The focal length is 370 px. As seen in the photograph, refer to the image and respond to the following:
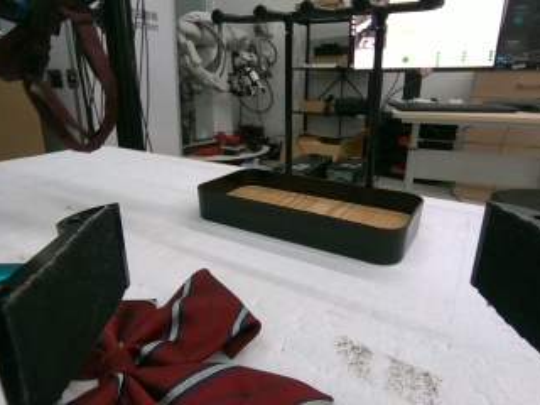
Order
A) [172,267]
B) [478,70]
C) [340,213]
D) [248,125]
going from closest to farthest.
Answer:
1. [172,267]
2. [340,213]
3. [478,70]
4. [248,125]

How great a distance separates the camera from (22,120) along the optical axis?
1748mm

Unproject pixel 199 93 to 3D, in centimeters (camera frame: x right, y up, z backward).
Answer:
(-57.9, 89.7, -300.5)

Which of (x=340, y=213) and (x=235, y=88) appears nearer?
(x=340, y=213)

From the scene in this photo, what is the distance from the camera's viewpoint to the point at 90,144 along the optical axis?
305 millimetres

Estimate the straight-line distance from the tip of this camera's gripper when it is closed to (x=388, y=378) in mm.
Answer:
110

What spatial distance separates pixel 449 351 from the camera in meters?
0.190

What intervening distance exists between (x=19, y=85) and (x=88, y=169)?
1578mm

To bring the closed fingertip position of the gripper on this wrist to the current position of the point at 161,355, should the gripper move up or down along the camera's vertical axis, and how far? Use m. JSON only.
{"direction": "down", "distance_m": 0.064}

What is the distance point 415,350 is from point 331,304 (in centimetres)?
5.4

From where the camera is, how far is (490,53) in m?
1.533

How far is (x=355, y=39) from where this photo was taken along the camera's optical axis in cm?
164.6

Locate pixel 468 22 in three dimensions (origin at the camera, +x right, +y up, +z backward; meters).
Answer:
(0.812, 0.738, -1.516)

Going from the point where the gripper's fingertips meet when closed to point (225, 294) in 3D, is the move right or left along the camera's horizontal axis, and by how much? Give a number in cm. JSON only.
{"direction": "left", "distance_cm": 3.0}

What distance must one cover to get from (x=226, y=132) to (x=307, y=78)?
35.07 inches

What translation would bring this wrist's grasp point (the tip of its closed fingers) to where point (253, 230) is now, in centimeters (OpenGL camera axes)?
(-2.0, -1.9, -21.6)

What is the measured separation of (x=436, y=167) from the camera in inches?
70.91

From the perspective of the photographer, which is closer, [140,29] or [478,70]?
[478,70]

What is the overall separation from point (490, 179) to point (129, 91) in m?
1.655

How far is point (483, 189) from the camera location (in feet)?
7.671

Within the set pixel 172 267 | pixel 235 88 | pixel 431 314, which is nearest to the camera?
pixel 431 314

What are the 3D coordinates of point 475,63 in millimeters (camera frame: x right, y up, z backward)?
(862, 586, -1557)

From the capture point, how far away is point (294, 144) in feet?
9.100

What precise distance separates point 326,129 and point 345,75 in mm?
474

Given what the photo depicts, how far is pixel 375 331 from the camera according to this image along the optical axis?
0.205 metres

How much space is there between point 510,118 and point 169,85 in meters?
1.970

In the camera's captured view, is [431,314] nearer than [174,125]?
Yes
